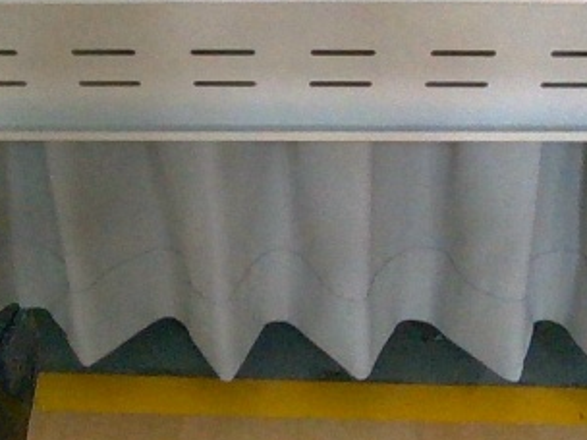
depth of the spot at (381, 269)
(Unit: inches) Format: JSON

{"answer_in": 31.0}

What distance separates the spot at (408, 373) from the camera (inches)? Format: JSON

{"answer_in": 34.5}

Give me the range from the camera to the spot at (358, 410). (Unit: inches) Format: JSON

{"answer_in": 33.3}

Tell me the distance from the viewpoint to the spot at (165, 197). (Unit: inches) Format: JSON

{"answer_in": 30.6}

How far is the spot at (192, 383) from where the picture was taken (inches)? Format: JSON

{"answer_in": 33.5}

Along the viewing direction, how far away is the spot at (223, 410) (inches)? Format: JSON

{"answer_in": 32.9}

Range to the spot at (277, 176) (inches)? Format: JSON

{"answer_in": 29.8}

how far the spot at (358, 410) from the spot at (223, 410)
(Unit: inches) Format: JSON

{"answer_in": 5.6}

